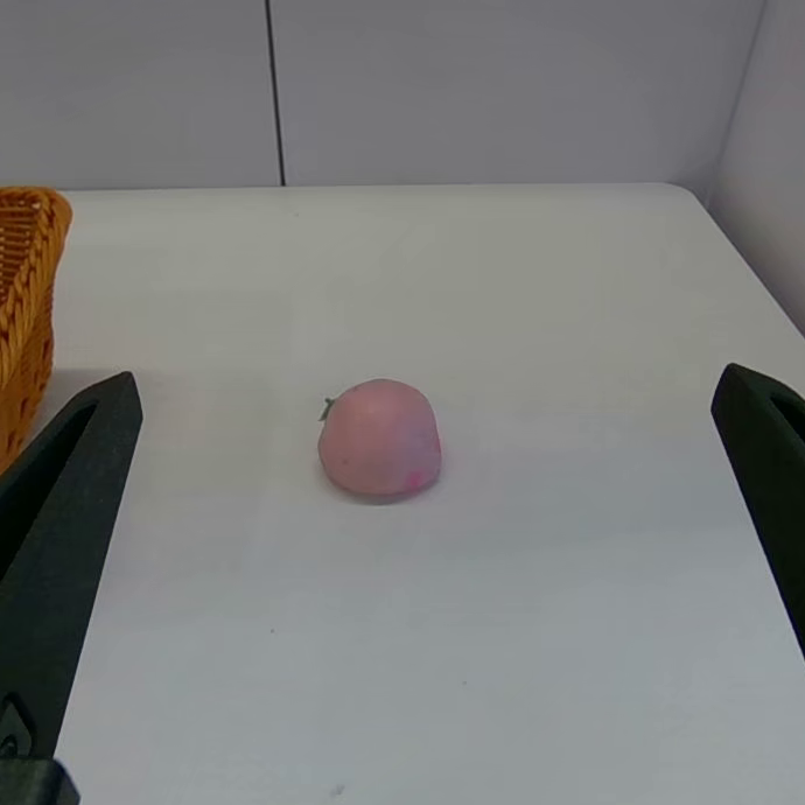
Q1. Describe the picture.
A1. A pink, rounded object with a small green bit on one side sits on a white surface between two dark gripper fingers, with part of an orange-brown woven basket at the left edge.

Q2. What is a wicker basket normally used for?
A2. Holding or carrying things

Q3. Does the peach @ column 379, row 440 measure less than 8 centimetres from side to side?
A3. Yes.

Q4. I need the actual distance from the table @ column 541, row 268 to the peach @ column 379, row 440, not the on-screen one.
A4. Just about 26.9 centimetres.

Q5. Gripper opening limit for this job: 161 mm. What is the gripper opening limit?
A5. The gripper opening limit is 161 mm.

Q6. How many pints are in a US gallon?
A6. 8 pints

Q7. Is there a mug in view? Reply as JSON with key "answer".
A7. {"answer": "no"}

